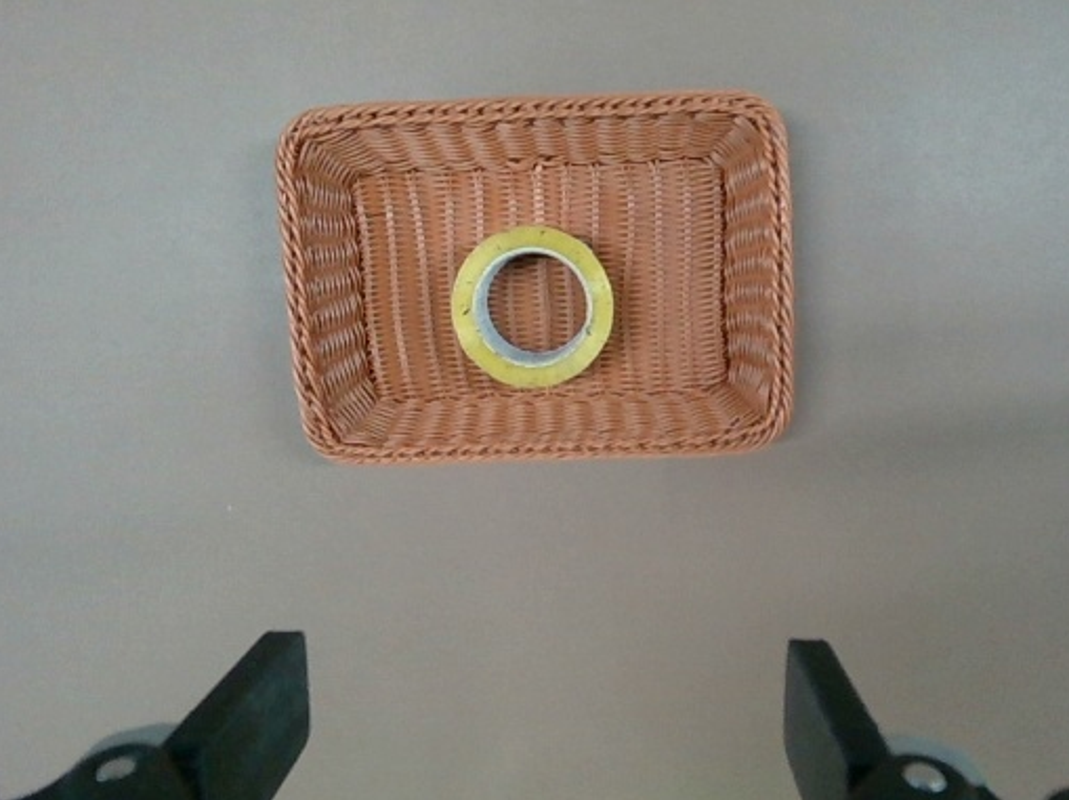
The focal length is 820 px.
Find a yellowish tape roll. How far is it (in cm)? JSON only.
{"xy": [523, 368], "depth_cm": 57.0}
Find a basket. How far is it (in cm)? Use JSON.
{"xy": [668, 183], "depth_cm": 60.3}
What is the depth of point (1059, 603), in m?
0.652
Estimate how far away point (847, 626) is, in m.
0.655
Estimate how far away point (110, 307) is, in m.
0.623
